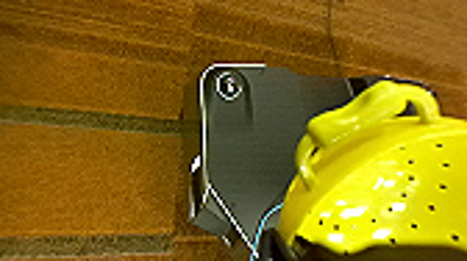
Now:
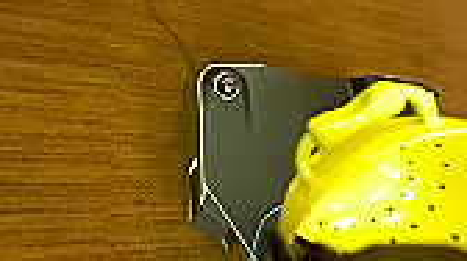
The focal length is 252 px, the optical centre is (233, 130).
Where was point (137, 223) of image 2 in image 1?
[141, 154]
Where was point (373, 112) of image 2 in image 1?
moved
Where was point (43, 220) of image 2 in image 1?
[53, 143]
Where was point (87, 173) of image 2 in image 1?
[96, 103]
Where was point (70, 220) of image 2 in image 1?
[79, 145]
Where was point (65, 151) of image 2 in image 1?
[76, 81]
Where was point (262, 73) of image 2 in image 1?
on the gripper
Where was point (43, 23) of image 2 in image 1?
out of view
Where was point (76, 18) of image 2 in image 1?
out of view
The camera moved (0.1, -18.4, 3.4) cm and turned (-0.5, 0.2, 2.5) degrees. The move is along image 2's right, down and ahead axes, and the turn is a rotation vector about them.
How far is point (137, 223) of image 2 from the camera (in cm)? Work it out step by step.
Match in image 1: (141, 154)
Lens distortion: small
With the camera's turn undone = (141, 154) rotated by (0.5, -0.2, -2.5) degrees = (141, 156)
Parallax in y = 156 - 223 = -67 px
Pixels from centre = 156 - 130 = 26 px
Depth = (focal length * move down - pixels from centre * move ahead) / parallax = (252 * (-18.4) - 26 * 3.4) / (-67) = (-4636.8 - 88.4) / (-67) = -4725.2 / (-67) = 70.5 cm
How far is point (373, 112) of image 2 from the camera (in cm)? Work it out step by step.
Match in image 1: it moved, so can't triangulate
Depth: about 14.0 cm
